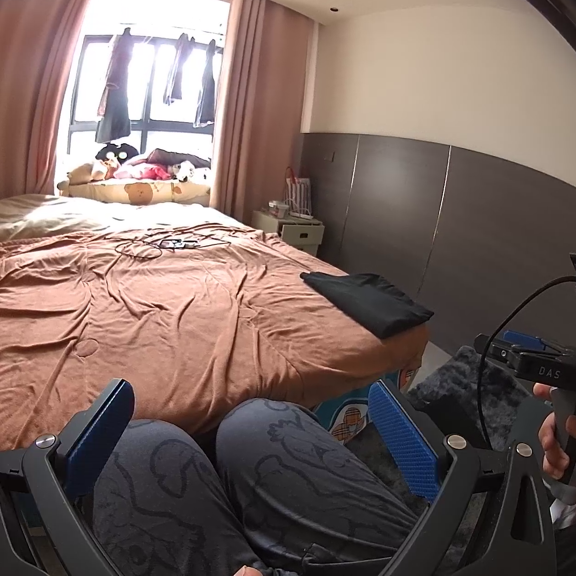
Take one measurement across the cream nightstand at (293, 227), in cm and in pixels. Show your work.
Physical span ≈ 53.0 cm
Edges: (256, 210), (321, 240)
Span in pixels = √((321 − 256)² + (240 − 210)²) = 72 px
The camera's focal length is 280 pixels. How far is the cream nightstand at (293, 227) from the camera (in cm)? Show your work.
Depth = focal length × physical span ÷ span in pixels = 280 × 53.0 ÷ 72 = 206.1 cm
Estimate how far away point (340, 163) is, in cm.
181.0
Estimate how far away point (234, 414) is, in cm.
35.9
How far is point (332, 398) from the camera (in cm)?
55.4
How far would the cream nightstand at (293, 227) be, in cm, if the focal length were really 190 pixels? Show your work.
Depth = focal length × physical span ÷ span in pixels = 190 × 53.0 ÷ 72 = 139.9 cm
